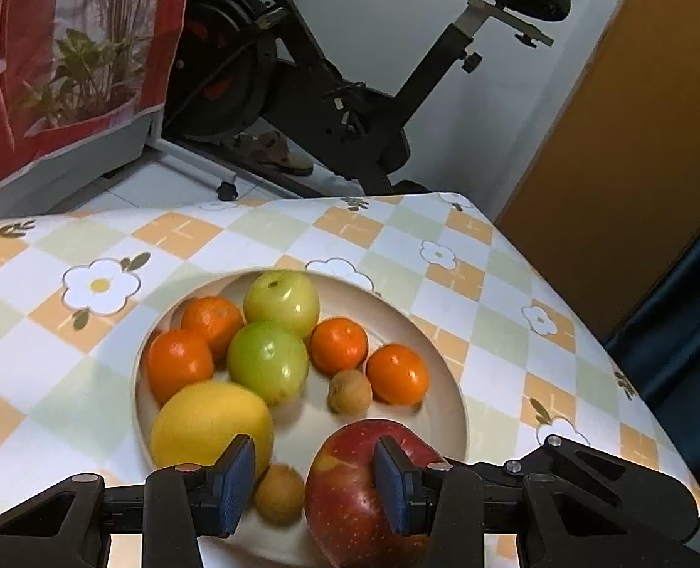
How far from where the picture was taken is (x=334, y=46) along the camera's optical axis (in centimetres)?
128.3

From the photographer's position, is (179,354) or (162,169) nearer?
(179,354)

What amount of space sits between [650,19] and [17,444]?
880 millimetres

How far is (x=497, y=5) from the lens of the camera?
86.2 centimetres

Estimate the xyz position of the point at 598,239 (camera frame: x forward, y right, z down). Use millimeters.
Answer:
(750, 441, -88)

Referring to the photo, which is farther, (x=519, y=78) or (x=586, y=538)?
(x=519, y=78)

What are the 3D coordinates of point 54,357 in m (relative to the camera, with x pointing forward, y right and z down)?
(0.242, -0.179, 0.041)

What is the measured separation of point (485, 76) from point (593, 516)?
1336mm

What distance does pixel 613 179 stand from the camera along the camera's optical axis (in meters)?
0.69

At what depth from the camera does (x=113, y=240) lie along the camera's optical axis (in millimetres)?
331

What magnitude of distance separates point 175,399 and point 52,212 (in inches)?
40.88

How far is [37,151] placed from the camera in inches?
31.42

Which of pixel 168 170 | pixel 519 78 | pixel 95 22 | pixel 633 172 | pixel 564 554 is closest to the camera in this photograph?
pixel 564 554

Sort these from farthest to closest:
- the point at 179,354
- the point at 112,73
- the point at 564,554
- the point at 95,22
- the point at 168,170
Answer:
the point at 168,170, the point at 112,73, the point at 95,22, the point at 179,354, the point at 564,554

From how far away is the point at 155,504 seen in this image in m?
0.08

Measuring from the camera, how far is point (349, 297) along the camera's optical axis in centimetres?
33.0

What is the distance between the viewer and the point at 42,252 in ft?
0.98

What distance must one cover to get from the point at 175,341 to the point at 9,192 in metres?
0.84

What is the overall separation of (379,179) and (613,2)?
0.85 metres

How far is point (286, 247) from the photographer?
1.268ft

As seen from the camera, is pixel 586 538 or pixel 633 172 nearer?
pixel 586 538

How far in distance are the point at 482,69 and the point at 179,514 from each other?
1.36 meters

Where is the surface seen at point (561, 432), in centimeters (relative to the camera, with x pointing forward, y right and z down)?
(33.2, 16.9, 11.2)
